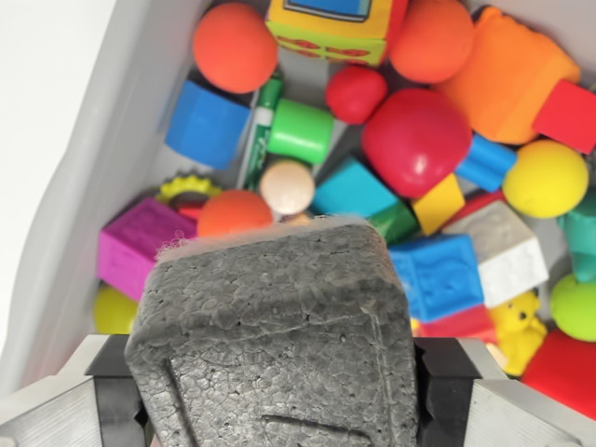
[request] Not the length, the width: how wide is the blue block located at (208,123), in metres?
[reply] 0.049 m
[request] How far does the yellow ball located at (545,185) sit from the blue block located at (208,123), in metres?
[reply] 0.253 m
